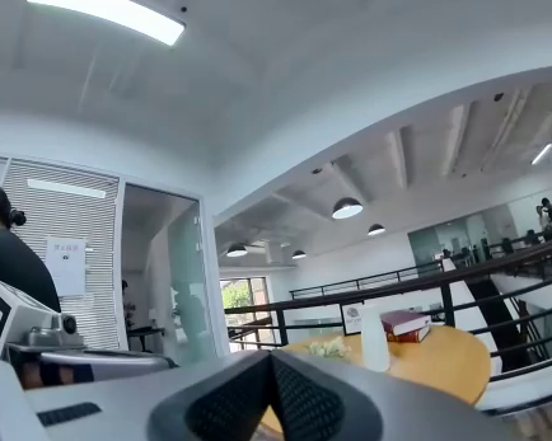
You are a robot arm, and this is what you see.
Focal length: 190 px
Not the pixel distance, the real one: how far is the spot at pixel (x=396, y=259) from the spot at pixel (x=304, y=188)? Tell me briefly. It comes to 3.58m.
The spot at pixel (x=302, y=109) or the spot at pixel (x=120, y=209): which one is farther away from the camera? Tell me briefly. the spot at pixel (x=302, y=109)
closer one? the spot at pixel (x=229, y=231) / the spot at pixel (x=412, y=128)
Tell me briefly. The spot at pixel (x=412, y=128) is closer to the camera.
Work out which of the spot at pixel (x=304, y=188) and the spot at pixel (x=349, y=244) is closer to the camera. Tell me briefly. The closer one is the spot at pixel (x=304, y=188).
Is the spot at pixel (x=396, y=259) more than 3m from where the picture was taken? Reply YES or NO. YES
